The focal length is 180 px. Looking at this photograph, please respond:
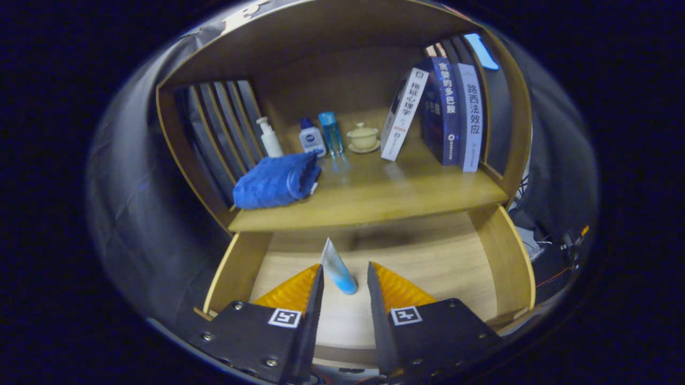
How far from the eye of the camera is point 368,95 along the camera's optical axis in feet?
1.347

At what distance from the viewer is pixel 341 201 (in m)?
0.296

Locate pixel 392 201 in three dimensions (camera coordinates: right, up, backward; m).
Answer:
(0.072, -0.004, -0.271)

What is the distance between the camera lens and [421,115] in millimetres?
394

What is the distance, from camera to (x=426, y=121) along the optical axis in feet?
1.201

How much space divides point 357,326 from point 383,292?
214mm

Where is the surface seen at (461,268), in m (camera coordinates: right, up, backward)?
(0.214, -0.147, -0.253)

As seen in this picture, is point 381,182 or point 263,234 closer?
point 381,182

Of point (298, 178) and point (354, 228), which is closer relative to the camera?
point (298, 178)

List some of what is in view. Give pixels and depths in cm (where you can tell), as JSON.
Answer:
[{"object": "tube", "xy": [337, 267]}, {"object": "drawer", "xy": [428, 262], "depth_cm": 28.7}]

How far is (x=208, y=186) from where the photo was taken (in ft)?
0.839

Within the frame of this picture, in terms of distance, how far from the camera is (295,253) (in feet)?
1.213

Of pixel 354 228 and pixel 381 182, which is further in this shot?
pixel 354 228

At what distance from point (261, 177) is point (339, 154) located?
0.763 ft

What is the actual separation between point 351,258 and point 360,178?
0.614ft

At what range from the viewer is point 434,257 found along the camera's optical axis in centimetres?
29.1

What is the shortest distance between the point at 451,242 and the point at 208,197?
49.1 centimetres

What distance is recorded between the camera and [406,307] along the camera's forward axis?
69mm
